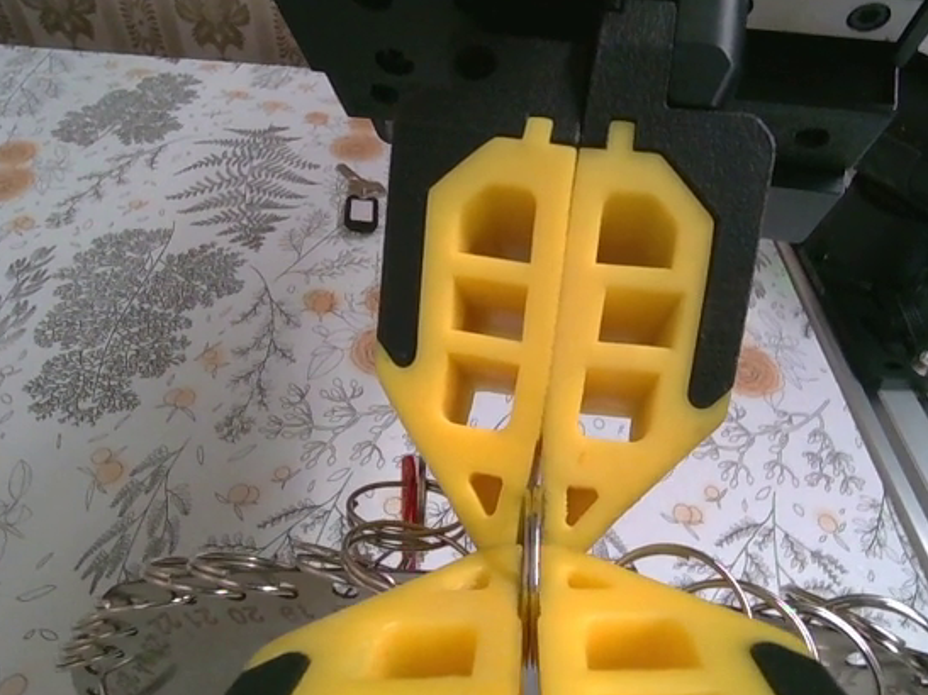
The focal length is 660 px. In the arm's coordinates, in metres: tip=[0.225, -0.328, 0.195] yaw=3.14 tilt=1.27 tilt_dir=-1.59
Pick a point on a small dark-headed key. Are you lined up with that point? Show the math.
Small dark-headed key: at (362, 204)
Spot straight below the gripper: below the image
Offset right in the image ≈ -0.100 m
Offset up in the image ≈ 0.349 m
Image right, in the arm's axes = (cos(yaw), sin(yaw)) = (cos(3.14), sin(3.14)) = (-1.000, 0.002)
Image up, in the arm's axes = (-sin(yaw), cos(yaw)) = (-0.002, -1.000)
Move = offset right × image right + offset up × image up = -0.100 × (-1.000, 0.002) + 0.349 × (-0.002, -1.000) = (0.099, -0.349) m
New position = tip + move = (0.225, -0.328) + (0.099, -0.349) = (0.324, -0.677) m
Length of the move = √(0.099² + (-0.349)²) = 0.363 m
Lined up (within 0.02 m)? 0.363 ≥ 0.02, so no
